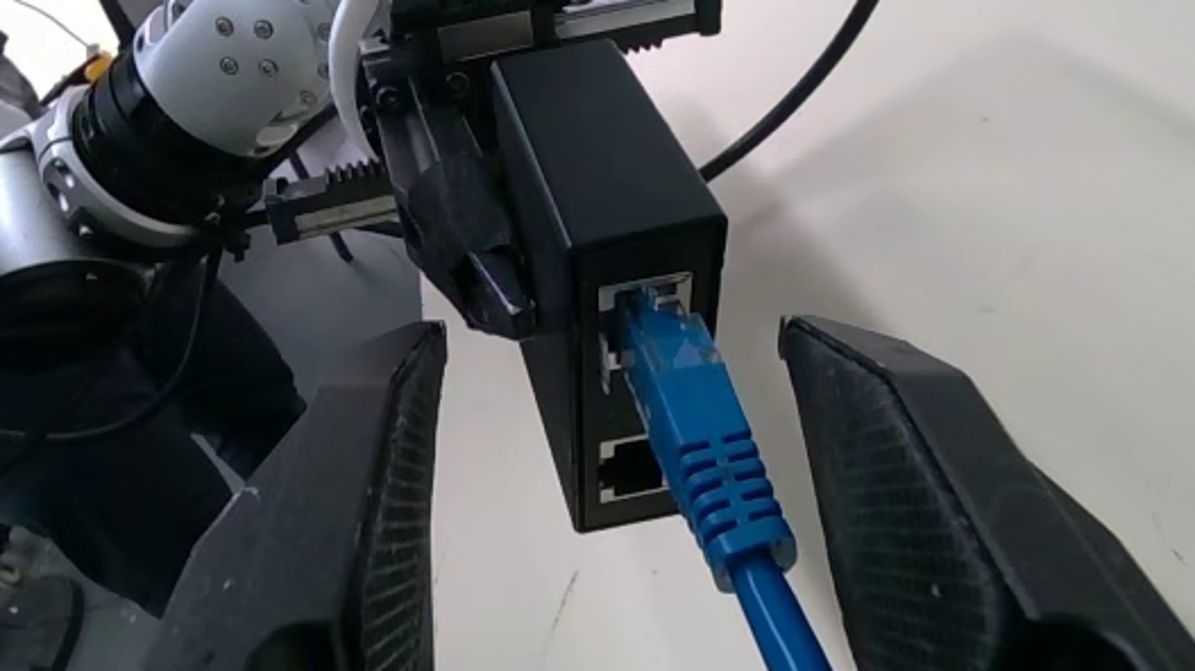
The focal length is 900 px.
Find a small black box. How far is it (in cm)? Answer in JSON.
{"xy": [613, 205], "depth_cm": 11.9}
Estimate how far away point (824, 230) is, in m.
0.265
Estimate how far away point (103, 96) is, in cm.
29.3
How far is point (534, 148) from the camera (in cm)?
12.8
